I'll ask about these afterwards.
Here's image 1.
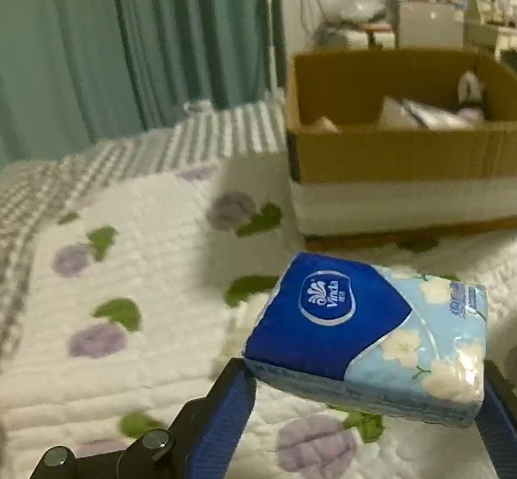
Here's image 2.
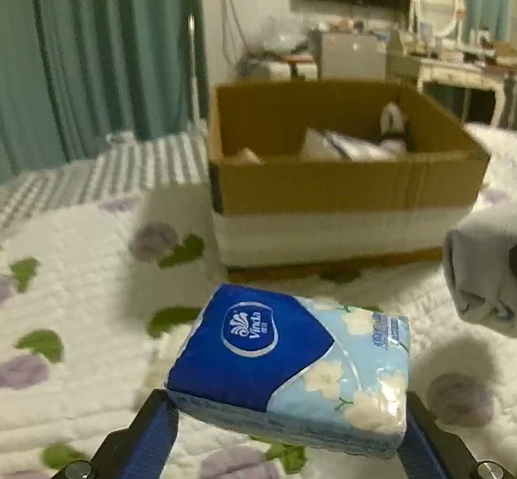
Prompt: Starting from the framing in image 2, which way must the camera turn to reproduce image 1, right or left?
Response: left

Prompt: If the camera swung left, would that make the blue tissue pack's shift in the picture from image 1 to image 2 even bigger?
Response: no

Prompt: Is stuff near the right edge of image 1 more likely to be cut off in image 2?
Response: no

